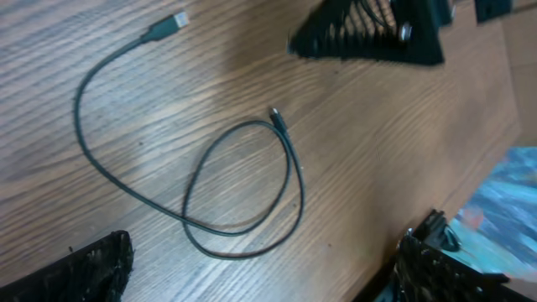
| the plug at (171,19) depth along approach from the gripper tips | 8 inches |
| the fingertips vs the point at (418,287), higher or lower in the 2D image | higher |
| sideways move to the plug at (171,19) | 4 inches to the left |
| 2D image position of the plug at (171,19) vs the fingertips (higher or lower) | higher |
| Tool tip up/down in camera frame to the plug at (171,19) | up |
